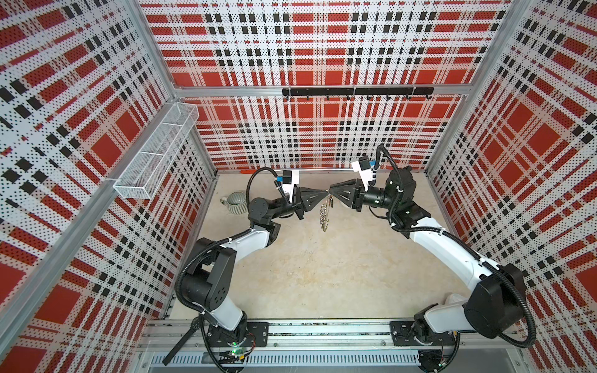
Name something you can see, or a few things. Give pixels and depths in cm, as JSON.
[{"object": "black hook rail", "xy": [327, 93], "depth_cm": 91.0}, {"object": "white wire basket", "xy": [181, 119], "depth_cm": 91.9}]
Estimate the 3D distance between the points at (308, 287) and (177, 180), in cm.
70.8
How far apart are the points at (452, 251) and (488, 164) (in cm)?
58.3
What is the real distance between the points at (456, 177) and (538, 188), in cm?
38.8
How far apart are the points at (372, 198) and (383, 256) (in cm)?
40.1
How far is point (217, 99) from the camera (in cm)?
97.1
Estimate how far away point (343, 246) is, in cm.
96.6
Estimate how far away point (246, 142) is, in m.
1.160
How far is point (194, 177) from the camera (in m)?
1.124
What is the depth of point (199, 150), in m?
1.125
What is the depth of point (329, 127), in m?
1.099
